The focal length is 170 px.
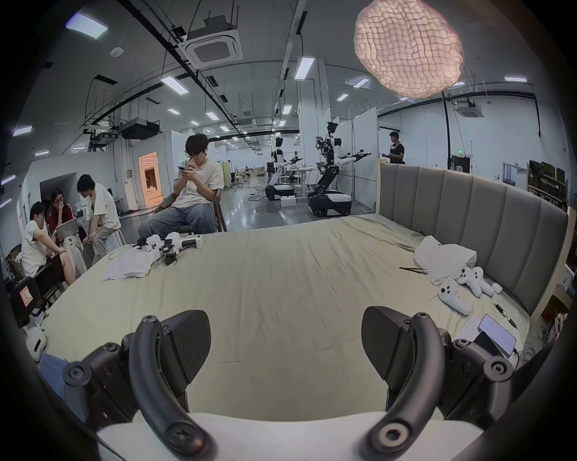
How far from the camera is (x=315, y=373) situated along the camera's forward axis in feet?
0.812

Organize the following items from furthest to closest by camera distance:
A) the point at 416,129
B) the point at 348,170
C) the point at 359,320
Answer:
the point at 416,129 > the point at 348,170 > the point at 359,320

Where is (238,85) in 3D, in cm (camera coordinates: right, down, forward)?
(-193.1, -565.3, 486.4)

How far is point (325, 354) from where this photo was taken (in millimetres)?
284

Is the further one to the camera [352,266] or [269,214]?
[269,214]

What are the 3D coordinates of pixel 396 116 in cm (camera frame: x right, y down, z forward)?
(489.6, -519.1, 558.6)

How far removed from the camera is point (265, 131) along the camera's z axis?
671.4 centimetres

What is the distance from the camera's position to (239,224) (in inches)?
107.68

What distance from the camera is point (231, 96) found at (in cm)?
542.3

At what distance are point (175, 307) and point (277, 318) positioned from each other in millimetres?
312

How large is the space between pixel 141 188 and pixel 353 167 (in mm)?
7634

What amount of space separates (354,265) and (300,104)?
20.479 feet

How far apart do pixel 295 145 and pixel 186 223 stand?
6.590m

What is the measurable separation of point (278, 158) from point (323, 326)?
154.21 inches

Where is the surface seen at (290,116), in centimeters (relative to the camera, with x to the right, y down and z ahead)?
(6.9, -490.3, 629.9)

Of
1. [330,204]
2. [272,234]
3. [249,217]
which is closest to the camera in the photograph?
[272,234]

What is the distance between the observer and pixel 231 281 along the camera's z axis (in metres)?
0.537

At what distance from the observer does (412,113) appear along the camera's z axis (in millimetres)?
4623

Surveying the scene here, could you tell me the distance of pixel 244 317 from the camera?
39.1 centimetres

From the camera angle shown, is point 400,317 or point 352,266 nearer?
point 400,317

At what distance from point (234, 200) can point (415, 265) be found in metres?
4.600

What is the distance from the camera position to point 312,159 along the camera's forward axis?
5373mm

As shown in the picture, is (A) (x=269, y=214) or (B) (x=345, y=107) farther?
(B) (x=345, y=107)
